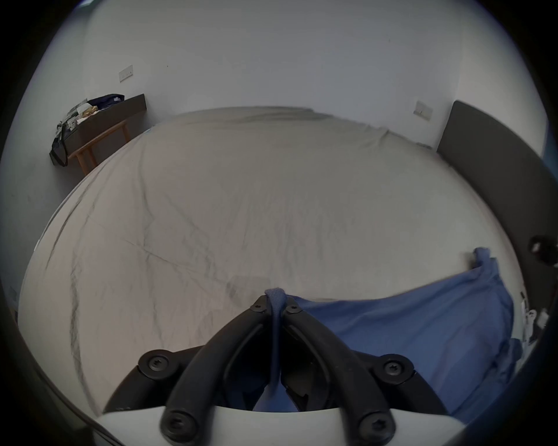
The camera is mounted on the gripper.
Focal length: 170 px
### Looking at this photo, what's the depth of the spot at [406, 135] in cm? Just the number.
85.1

### Can you tell how far the spot at [367, 349] is from the camera in cm? Just the number.
13.0

### closer one? the spot at [298, 244] / the spot at [303, 93]
spot at [298, 244]

### How far does the camera sit from the spot at [343, 257] in cm? Just the number.
20.7

### Tell me the distance from the viewpoint to the spot at [363, 218]. Use cm. Just the number.
25.9

### How far from the spot at [363, 218] is the spot at [367, 349] in cm? Just the number.
20.0

### I need the actual distance from the spot at [323, 203] to the spot at [343, 257], not the on-screen one. Use cm. Just the number.
10.6

